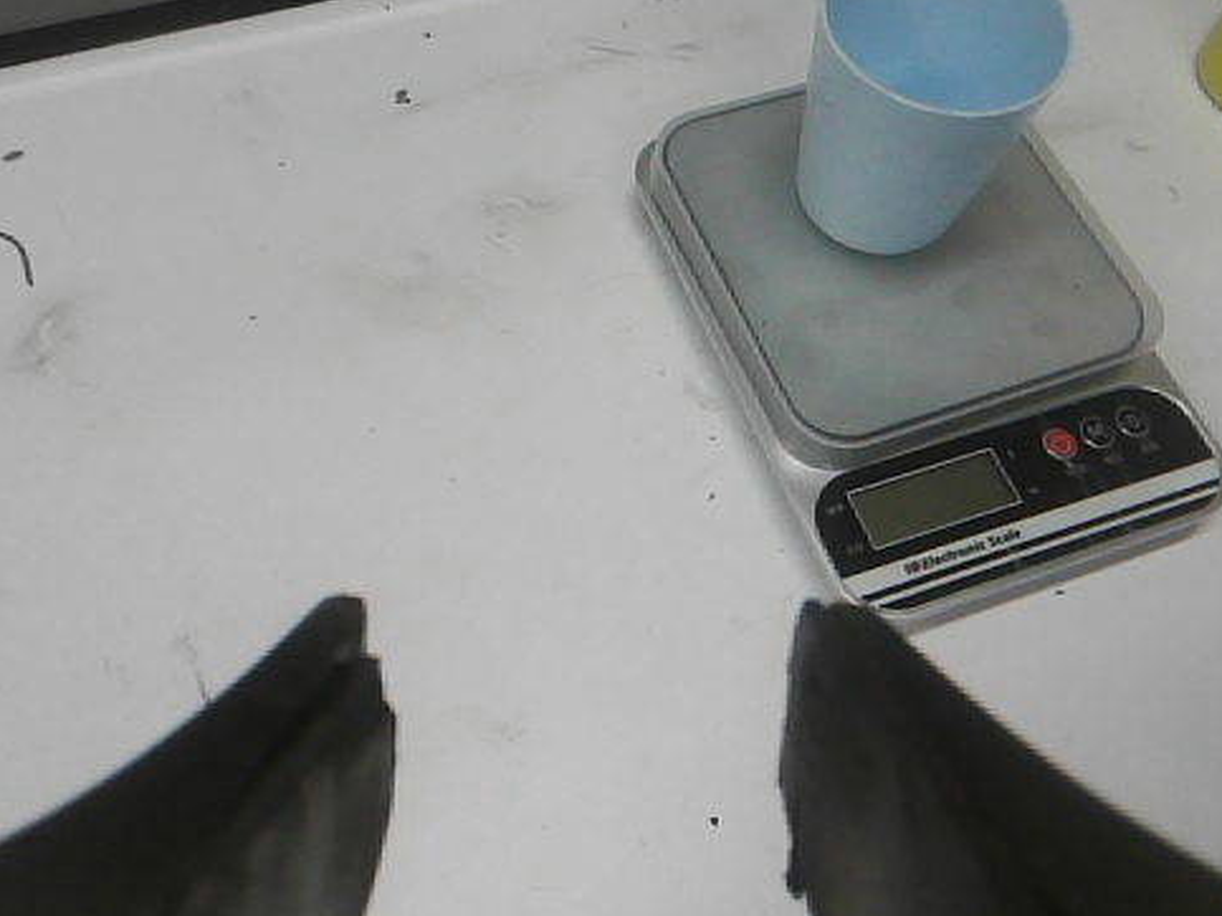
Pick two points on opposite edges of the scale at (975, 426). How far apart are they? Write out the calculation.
Physical size: about 14.7 cm
Edges: (749, 414), (1110, 236)
Apparent size = sqrt((1110 - 749)^2 + (414 - 236)^2) = 402 px
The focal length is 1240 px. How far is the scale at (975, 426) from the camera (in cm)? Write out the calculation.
Depth = focal length * physical size / apparent size = 1240 * 14.7 / 402 = 45.3 cm
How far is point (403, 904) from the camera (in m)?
0.35
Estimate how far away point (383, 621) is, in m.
0.39
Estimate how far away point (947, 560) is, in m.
0.39
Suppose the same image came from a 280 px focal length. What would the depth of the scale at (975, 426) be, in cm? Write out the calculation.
Depth = focal length * physical size / apparent size = 280 * 14.7 / 402 = 10.2 cm
